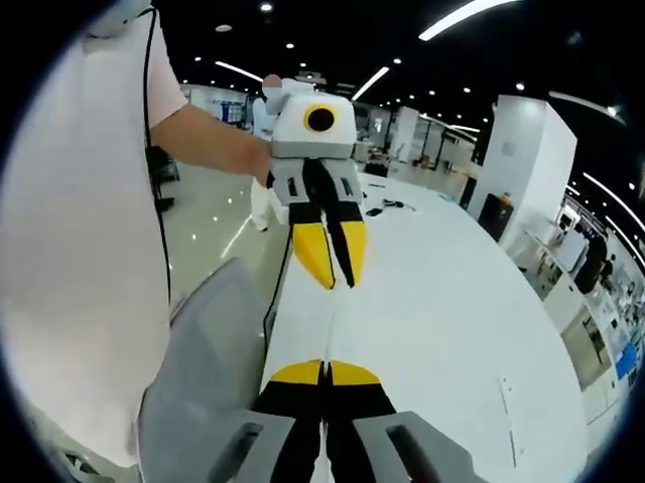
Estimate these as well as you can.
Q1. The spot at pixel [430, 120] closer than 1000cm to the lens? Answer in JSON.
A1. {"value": true}

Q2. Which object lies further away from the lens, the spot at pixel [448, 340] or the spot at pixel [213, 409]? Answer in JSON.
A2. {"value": "spot at pixel [448, 340]"}

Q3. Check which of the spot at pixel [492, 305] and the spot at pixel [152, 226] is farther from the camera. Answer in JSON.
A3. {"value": "spot at pixel [492, 305]"}

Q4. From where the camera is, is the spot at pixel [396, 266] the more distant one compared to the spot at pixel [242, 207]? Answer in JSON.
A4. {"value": false}

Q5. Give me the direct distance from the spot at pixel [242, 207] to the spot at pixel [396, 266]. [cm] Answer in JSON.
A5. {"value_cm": 267.6}

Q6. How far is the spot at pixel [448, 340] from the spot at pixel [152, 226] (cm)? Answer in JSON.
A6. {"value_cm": 63.3}

